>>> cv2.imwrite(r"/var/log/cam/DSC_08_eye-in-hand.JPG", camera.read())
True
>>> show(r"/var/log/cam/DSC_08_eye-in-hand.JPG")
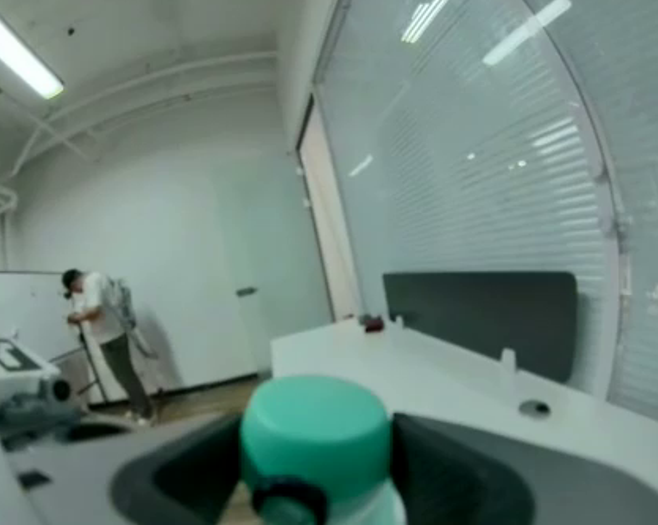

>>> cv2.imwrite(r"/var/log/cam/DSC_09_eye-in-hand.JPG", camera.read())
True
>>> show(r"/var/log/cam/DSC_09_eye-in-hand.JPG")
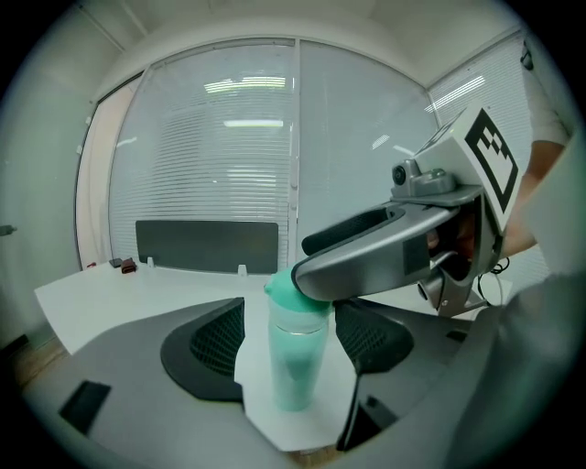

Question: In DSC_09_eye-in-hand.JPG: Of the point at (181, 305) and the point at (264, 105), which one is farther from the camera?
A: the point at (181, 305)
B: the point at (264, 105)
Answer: B

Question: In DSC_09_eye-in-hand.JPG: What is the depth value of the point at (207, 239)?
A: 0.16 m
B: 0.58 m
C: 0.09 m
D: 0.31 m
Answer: B

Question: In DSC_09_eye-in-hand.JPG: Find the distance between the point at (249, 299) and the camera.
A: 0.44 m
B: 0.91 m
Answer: A

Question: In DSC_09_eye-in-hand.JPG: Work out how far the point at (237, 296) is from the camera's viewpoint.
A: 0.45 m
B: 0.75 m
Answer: A

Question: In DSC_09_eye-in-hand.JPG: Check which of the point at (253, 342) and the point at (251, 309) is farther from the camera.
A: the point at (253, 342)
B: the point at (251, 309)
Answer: B

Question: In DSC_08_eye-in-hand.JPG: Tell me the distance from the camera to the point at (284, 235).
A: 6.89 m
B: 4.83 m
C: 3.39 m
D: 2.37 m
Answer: D

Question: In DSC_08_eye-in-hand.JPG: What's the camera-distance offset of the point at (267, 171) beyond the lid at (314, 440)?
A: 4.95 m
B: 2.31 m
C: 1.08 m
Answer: B

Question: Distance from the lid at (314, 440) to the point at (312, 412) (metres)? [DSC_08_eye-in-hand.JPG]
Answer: 0.01 m

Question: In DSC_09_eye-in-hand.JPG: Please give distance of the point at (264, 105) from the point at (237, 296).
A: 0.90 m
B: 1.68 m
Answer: A

